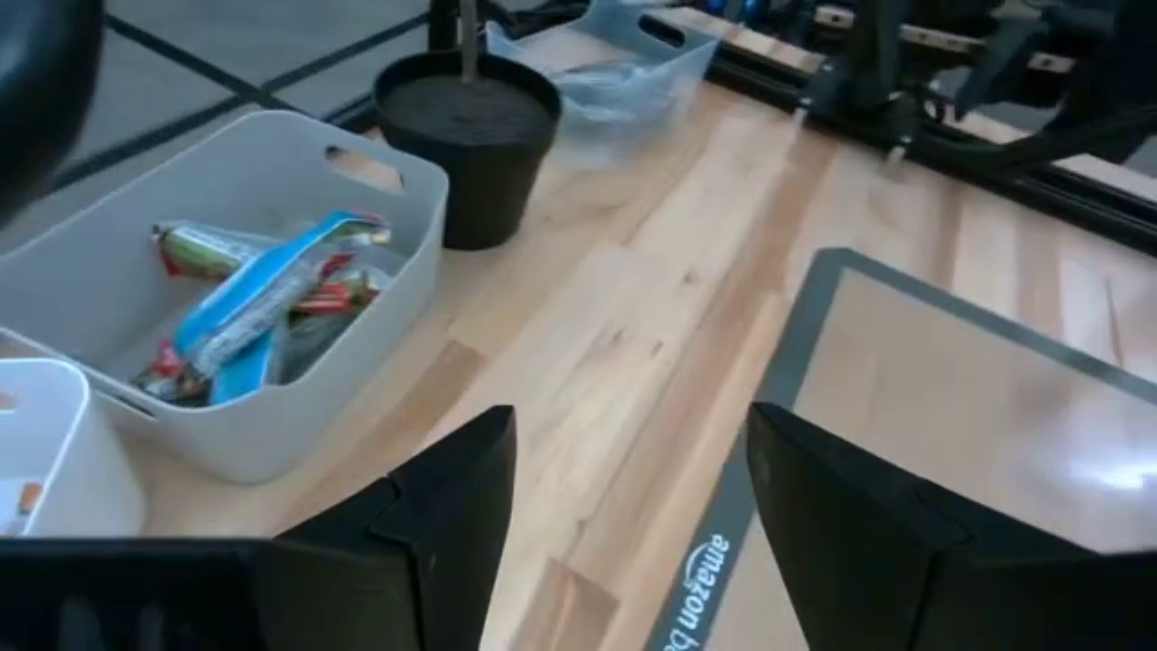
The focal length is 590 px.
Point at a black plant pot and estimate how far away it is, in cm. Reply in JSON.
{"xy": [489, 156], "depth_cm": 35.3}
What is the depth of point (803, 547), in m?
0.09
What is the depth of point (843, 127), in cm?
62.1
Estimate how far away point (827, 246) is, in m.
0.50
